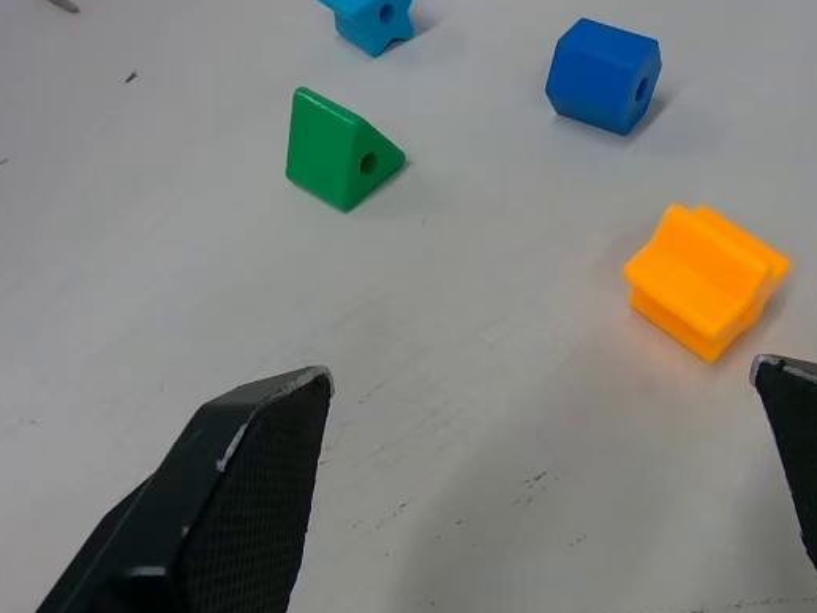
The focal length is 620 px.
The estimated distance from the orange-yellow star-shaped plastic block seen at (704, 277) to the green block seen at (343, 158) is 11.2 centimeters.
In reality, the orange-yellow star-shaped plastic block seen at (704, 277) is 3.3 centimeters wide.
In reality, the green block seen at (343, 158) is 3.3 centimeters wide.
